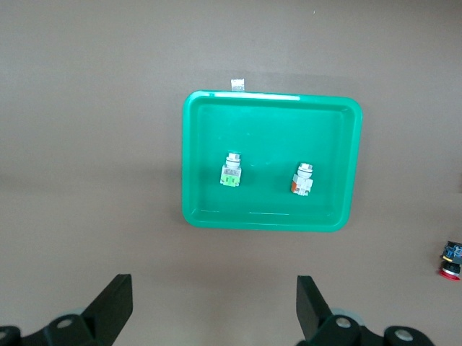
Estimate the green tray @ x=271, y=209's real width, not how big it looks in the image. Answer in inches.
13.1
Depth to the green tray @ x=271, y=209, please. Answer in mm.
582
